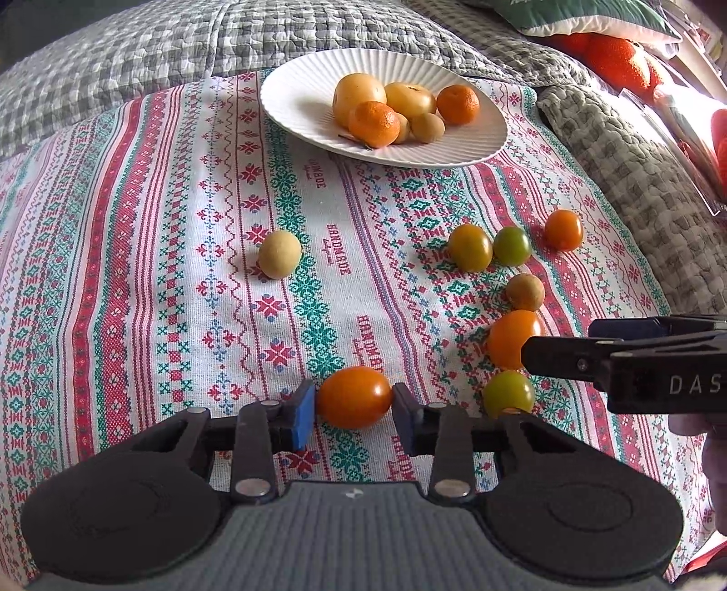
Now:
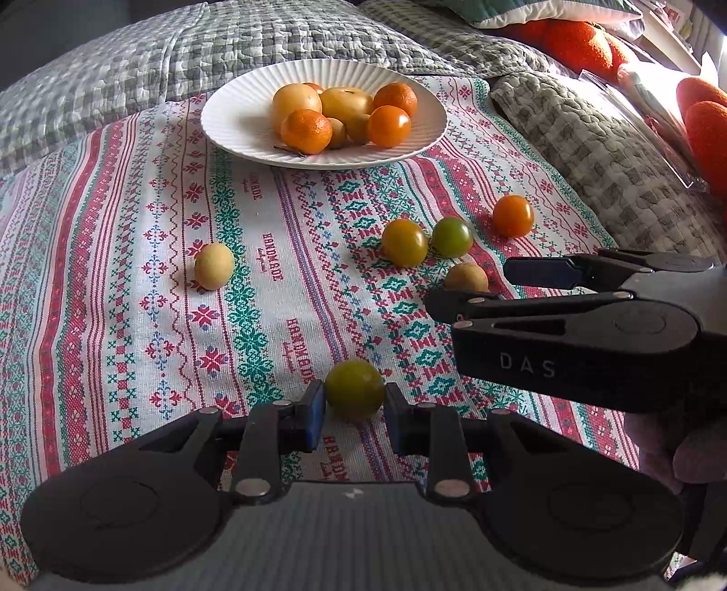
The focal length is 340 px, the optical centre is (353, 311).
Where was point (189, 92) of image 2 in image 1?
[237, 69]
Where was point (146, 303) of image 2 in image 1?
[203, 288]
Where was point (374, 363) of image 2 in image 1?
[440, 365]
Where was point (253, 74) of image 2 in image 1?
[311, 58]
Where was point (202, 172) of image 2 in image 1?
[259, 153]
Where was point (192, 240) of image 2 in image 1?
[250, 224]
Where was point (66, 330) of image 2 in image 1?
[105, 311]
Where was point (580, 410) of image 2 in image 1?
[613, 419]
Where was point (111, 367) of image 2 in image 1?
[162, 355]
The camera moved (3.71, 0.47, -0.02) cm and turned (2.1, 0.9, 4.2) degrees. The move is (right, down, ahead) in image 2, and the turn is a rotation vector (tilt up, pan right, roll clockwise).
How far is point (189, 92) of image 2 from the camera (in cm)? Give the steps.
Same point in image 1: (237, 69)
Lens distortion: too large to triangulate
Depth ≈ 29.9 cm
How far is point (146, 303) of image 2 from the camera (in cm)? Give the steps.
Same point in image 1: (203, 288)
Lens distortion: too large to triangulate
Depth ≈ 17.7 cm
